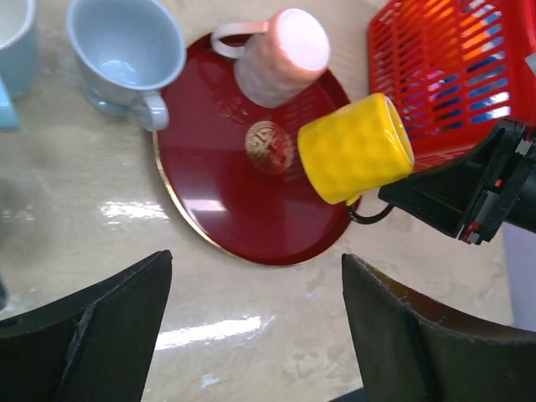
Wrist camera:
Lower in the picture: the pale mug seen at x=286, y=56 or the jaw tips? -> the jaw tips
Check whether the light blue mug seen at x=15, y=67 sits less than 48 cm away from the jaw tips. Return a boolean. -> true
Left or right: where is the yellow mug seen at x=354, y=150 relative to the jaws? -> right
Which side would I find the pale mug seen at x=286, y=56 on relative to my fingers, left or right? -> right
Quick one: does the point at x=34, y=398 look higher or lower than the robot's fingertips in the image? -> lower
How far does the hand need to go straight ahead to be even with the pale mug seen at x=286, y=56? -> 26.1 cm
